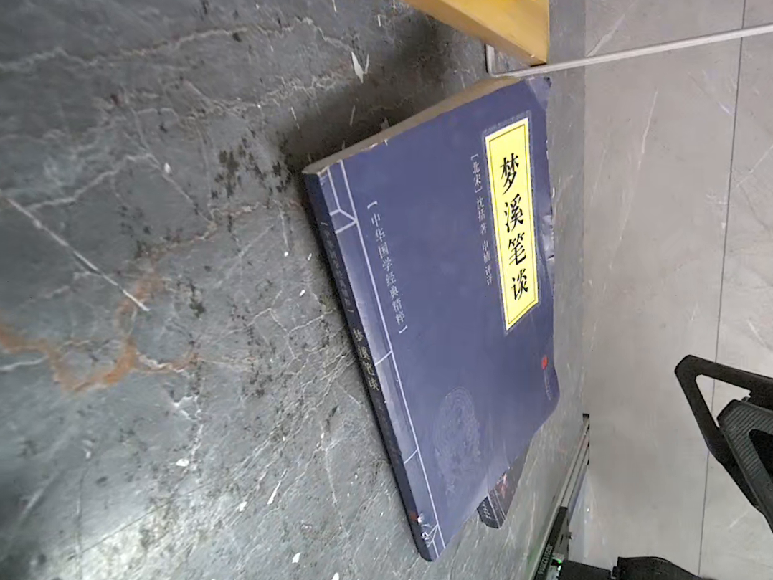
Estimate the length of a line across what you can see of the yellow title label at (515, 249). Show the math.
Physical size ≈ 9.0 cm
Opposite edges: (506, 126), (520, 318)
Size in the image = √((520 - 506)² + (318 - 126)²) = 193 px
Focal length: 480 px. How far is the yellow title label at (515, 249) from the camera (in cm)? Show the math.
Distance from the camera = focal length × physical size / size in the image = 480 × 9.0 / 193 = 22.4 cm
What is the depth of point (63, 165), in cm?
9.5
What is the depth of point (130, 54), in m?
0.106
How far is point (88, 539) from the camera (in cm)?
10.3
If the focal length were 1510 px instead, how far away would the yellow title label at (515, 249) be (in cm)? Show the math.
Distance from the camera = focal length × physical size / size in the image = 1510 × 9.0 / 193 = 70.4 cm
